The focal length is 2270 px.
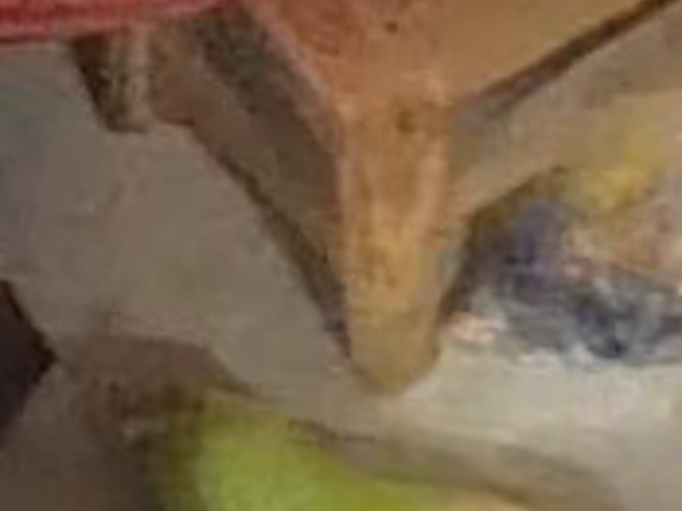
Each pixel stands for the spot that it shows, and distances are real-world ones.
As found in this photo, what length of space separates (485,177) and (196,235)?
127 millimetres

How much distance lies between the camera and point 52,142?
0.995m

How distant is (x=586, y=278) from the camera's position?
903 mm

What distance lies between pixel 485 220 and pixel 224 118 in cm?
11.6

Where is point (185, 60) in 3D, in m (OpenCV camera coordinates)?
(-0.065, -0.081, 0.939)

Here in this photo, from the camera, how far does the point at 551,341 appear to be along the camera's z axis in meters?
0.919

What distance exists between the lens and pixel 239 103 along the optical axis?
36.84 inches

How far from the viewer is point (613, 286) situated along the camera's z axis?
2.944 feet

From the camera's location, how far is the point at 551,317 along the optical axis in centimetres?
91.6

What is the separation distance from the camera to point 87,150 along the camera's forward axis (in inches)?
39.34

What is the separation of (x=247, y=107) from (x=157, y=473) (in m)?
0.168

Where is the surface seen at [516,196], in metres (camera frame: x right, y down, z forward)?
(0.073, -0.024, 0.949)

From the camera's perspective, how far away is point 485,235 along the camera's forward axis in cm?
94.3

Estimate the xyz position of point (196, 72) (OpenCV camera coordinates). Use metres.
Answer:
(-0.060, -0.076, 0.937)

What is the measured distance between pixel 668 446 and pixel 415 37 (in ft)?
0.665

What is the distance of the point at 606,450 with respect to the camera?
901mm
